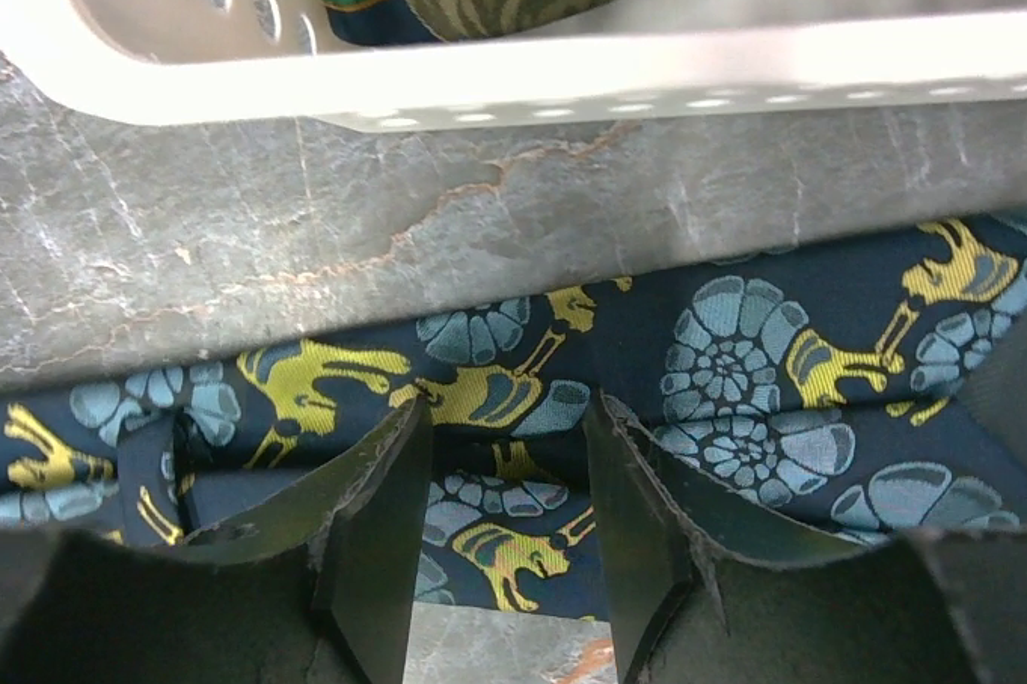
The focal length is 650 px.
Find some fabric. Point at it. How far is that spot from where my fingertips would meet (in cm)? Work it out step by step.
Where the fingertips would meet: at (508, 411), depth ≈ 15.0 cm
Fabric: at (787, 359), depth ≈ 14.8 cm
Ahead = object depth - fingertip depth = 14.8 - 15.0 = -0.2 cm
Right of the fingertips ≈ 6.4 cm
Down from the fingertips ≈ -1.2 cm
Distance = √(ahead² + right² + down²) = √((-0.2)² + 6.4² + (-1.2)²) = 6.5 cm
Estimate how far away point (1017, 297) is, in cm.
14.5
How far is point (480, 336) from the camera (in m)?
0.15
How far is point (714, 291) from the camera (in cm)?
14.7
